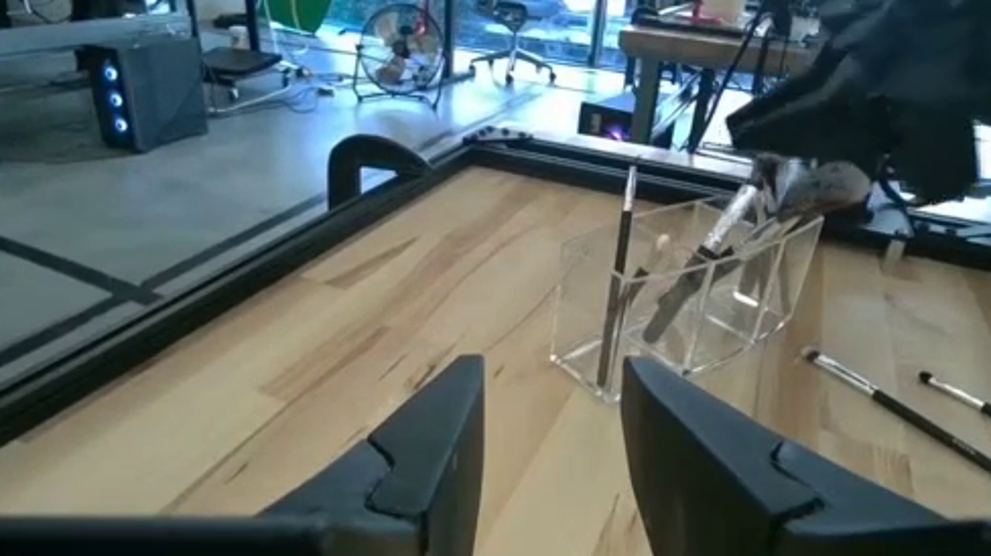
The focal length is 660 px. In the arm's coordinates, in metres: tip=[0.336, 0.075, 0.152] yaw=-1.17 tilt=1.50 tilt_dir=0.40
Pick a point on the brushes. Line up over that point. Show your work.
Brushes: pixel (616, 293)
Going straight down, the gripper lands: below the picture
Gap right in the picture ~ 0.054 m
Gap up in the picture ~ 0.224 m
Picture right, in the arm's axes = (cos(yaw), sin(yaw)) = (cos(-1.17), sin(-1.17)) = (0.390, -0.921)
Picture up, in the arm's axes = (-sin(yaw), cos(yaw)) = (0.921, 0.390)
Move = gap right * picture right + gap up * picture up = 0.054 * (0.390, -0.921) + 0.224 * (0.921, 0.390) = (0.227, 0.038) m
Goal = tip + move = (0.336, 0.075) + (0.227, 0.038) = (0.563, 0.113) m
Distance to move = sqrt(0.227**2 + 0.038**2) = 0.230 m
Lined up before moving (within 0.02 m)? 0.230 >= 0.02, so no
